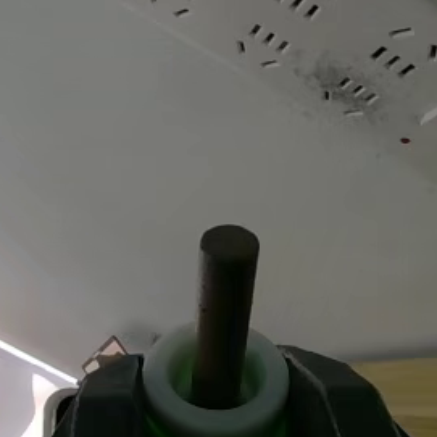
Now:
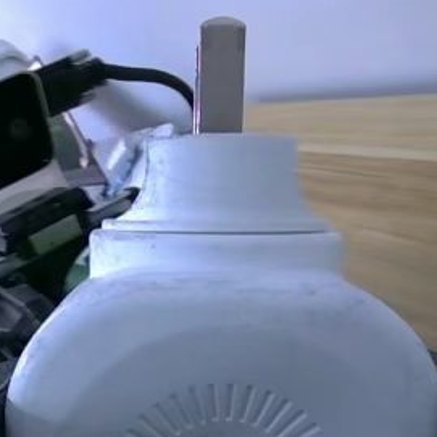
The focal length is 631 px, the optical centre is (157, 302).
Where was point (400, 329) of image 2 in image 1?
moved
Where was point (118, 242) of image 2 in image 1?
moved
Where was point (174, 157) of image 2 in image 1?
moved
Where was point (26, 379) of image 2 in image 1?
moved
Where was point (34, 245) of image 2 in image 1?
out of view
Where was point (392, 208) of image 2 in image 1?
out of view
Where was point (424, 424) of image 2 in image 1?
moved
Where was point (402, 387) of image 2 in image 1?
moved
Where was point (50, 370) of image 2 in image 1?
moved
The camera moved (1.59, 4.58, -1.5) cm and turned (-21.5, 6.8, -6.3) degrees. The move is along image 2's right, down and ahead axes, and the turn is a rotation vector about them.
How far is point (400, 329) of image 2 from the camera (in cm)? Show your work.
Same point in image 1: it moved, so can't triangulate
Depth by eye ≈ 8.0 cm
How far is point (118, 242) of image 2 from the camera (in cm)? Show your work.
Same point in image 1: it moved, so can't triangulate
Depth by eye ≈ 8.5 cm
